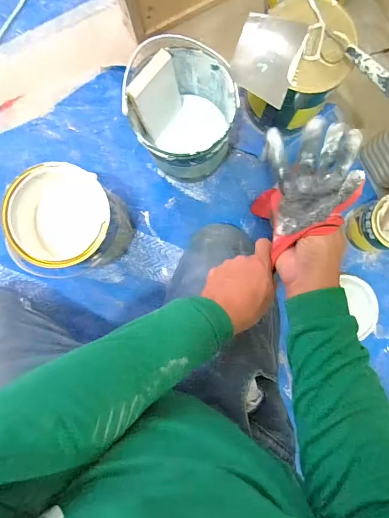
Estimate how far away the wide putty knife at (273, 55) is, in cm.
55.3
